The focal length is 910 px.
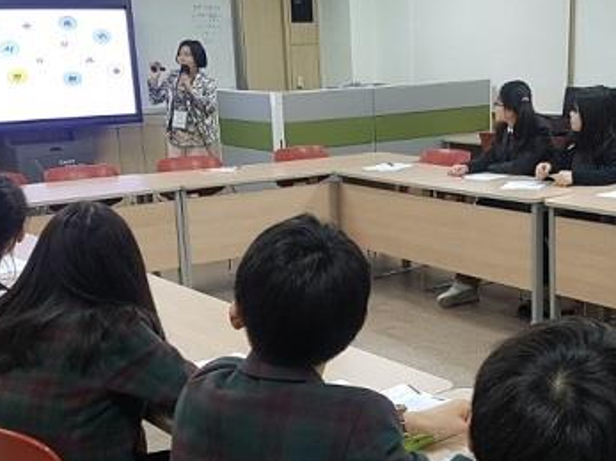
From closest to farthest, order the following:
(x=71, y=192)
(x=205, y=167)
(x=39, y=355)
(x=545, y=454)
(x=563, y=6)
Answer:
(x=545, y=454)
(x=39, y=355)
(x=71, y=192)
(x=205, y=167)
(x=563, y=6)

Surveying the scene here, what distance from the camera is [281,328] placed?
4.36 ft

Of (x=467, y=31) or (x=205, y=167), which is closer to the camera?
(x=205, y=167)

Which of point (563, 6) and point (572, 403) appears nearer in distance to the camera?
point (572, 403)

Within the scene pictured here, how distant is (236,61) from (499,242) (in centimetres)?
501

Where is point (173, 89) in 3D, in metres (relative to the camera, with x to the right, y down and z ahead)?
(-1.01, -1.07, 7.07)

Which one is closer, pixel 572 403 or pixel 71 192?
pixel 572 403

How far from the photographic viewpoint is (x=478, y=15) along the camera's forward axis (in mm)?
8205

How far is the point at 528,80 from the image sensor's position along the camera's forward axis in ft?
25.6

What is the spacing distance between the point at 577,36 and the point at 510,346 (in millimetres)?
6841

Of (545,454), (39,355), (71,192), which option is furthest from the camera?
(71,192)

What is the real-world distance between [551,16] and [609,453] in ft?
23.3

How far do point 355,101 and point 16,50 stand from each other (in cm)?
277

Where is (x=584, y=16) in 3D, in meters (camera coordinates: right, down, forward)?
(2.25, -1.74, 7.22)

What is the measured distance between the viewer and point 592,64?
23.7 ft

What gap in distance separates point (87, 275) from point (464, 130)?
653 centimetres

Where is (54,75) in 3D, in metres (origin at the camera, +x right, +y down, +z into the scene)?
(-2.09, -1.29, 7.82)

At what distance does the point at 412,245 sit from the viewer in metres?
5.11

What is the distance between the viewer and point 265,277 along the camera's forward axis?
136 cm

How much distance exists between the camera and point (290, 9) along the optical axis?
9.13 meters

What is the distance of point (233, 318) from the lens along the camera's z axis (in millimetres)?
1471

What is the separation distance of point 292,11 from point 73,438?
25.6ft

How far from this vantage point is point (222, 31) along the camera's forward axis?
8.80m
